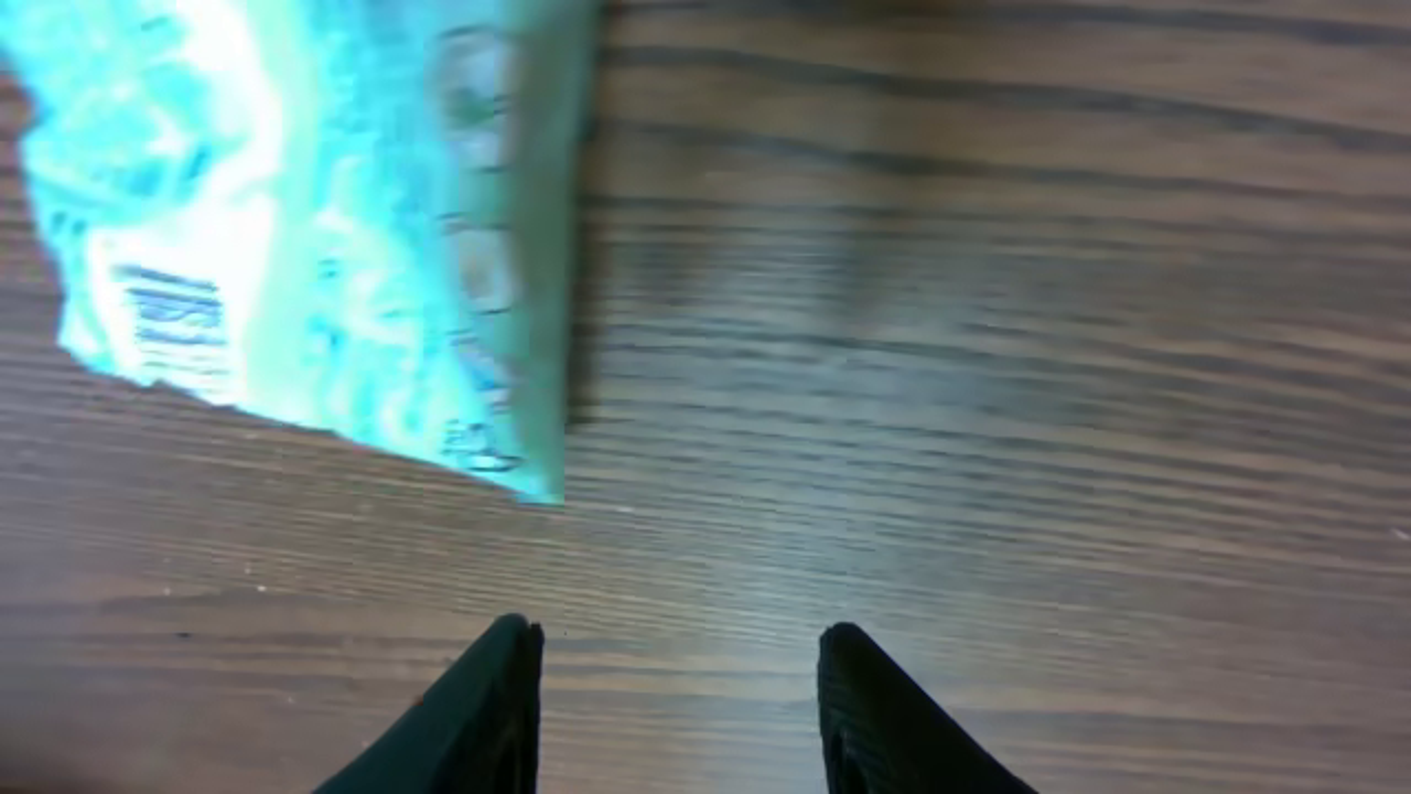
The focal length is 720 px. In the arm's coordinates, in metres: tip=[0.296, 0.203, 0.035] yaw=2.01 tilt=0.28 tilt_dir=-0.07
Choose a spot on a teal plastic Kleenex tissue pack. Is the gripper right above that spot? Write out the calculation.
Teal plastic Kleenex tissue pack: pixel (300, 155)
Where the gripper would land: (732, 443)
Error right in the picture: about -0.051 m
Error up in the picture: about 0.056 m
Picture right, in the arm's axes = (cos(yaw), sin(yaw)) = (cos(2.01), sin(2.01)) = (-0.425, 0.905)
Picture up, in the arm's axes = (-sin(yaw), cos(yaw)) = (-0.905, -0.425)
Move = error right * picture right + error up * picture up = -0.051 * (-0.425, 0.905) + 0.056 * (-0.905, -0.425) = (-0.029, -0.070) m
New position = tip + move = (0.296, 0.203) + (-0.029, -0.070) = (0.267, 0.133) m
Length of the move = sqrt((-0.029)^2 + (-0.070)^2) = 0.076 m
Lined up (within 0.02 m)? 0.076 >= 0.02, so no
